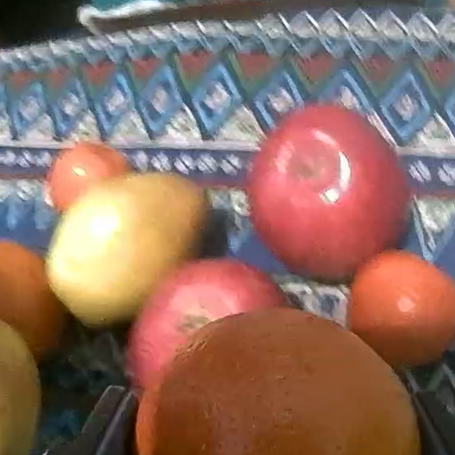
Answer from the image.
Operator: After rotating the image 180 degrees, would the small orange at pixel (403, 308) be shown higher than the red apple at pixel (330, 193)? Format: JSON
Robot: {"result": "yes"}
Operator: Sliding the small orange at pixel (403, 308) straight sideways out of the frame, which way is the longer trip, right or left? Format: JSON
Robot: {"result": "left"}
Operator: Suppose the image were accidentally flipped horizontally. Would the red apple then show up to the left or right of the small orange at pixel (403, 308)? Format: JSON
Robot: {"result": "right"}
Operator: After spinning the image a half circle, would the red apple lie left or right of centre? Format: JSON
Robot: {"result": "left"}
